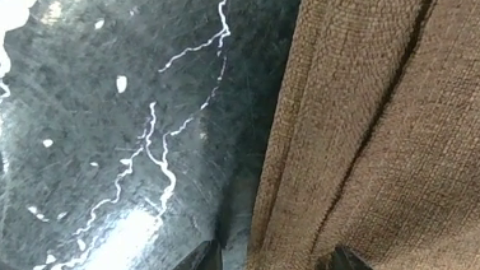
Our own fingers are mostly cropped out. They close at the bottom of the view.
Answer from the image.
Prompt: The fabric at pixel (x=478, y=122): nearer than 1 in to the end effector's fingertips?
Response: no

